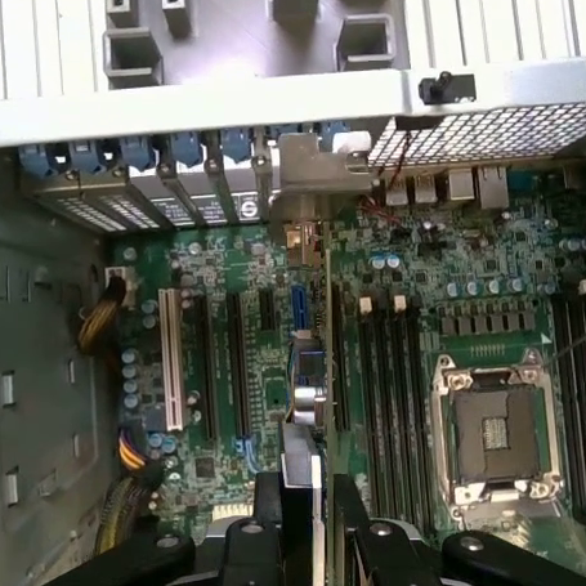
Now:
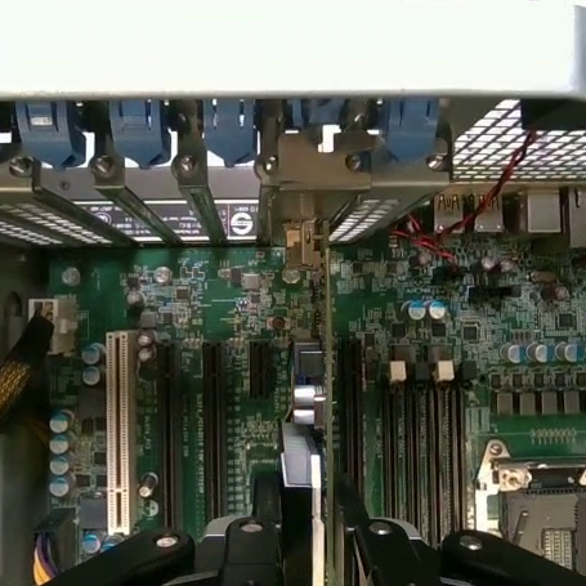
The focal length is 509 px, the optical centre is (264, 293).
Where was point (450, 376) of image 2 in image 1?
[403, 306]
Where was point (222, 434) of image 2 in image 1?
[243, 360]
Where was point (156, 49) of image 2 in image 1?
[198, 108]
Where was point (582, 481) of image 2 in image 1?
[510, 381]
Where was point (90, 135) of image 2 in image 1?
[157, 152]
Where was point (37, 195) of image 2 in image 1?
[127, 188]
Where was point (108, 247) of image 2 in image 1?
[155, 231]
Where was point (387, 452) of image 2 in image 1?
[364, 368]
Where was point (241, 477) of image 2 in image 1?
[259, 390]
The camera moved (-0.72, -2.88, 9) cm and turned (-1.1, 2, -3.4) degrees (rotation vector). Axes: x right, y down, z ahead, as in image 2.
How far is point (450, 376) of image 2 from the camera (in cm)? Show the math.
Match in image 1: (403, 306)
Lens distortion: small
Without the rotation = (403, 306) rotated by (1.1, -2, 3.4) degrees = (383, 304)
Shift in y = 304 - 376 = -72 px
Pixels from centre = 304 - 293 = 11 px
Depth = (focal length * move down - pixels from centre * move ahead) / shift = (509 * (-2.88) - 11 * 9) / (-72) = (-1465.92 - 99) / (-72) = -1564.92 / (-72) = 21.7 cm
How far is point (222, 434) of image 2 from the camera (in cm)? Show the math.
Match in image 1: (243, 360)
Lens distortion: small
Without the rotation = (243, 360) rotated by (1.1, -2, 3.4) degrees = (222, 348)
Shift in y = 348 - 434 = -86 px
Pixels from centre = 348 - 293 = 55 px
Depth = (focal length * move down - pixels from centre * move ahead) / shift = (509 * (-2.88) - 55 * 9) / (-86) = (-1465.92 - 495) / (-86) = -1960.92 / (-86) = 22.8 cm
